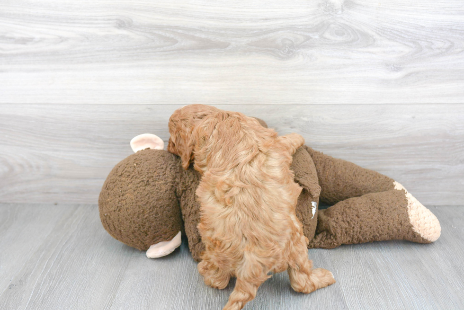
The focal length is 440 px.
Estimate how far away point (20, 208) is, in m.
0.96
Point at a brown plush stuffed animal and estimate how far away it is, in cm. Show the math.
Location: (325, 179)
Opposite edges: (101, 195), (437, 219)
Size in the image = sqrt((437 - 101)**2 + (219 - 195)**2) = 337 px
Physical size ~ 60.0 cm
Distance = focal length * physical size / size in the image = 440 * 60.0 / 337 = 78.3 cm
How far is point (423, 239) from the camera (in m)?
0.79
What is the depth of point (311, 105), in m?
0.86
